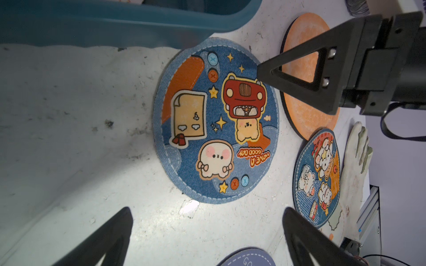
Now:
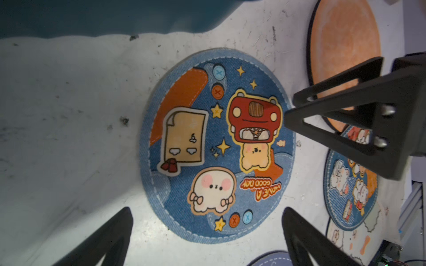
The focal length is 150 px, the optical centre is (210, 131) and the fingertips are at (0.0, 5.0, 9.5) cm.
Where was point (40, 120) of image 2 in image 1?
[26, 120]
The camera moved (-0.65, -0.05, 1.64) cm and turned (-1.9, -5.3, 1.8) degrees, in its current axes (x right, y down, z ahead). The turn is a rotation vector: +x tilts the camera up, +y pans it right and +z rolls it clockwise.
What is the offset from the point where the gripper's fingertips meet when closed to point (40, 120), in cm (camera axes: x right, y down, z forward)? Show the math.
Same point in image 1: (26, 120)
Lens distortion: small
With the camera's turn undone = (26, 120) rotated by (1.9, 5.3, -1.8) degrees = (57, 121)
Disparity in x = 57 - 40 = 17 px
Pixels from centre = 57 - 210 = -153 px
Depth = (focal length * move right - pixels from centre * move ahead) / disparity = (150 * (-0.65) - (-153) * 1.64) / 17 = (-97.5 - (-250.92)) / 17 = 153.42 / 17 = 9.0 cm
Right of the camera = (x - centre x) * depth / focal length = (40 - 210) * 9.0 / 150 = -10.2 cm
Down from the camera = (y - centre y) * depth / focal length = (120 - 131) * 9.0 / 150 = -0.7 cm
From the fingertips = (right, down, depth) - fingertips = (-10.2, -0.7, 9.0) - (0.0, 5.0, 9.5) = (-10.2, -5.7, -0.5) cm
Would the fingertips close on that exact spot? no
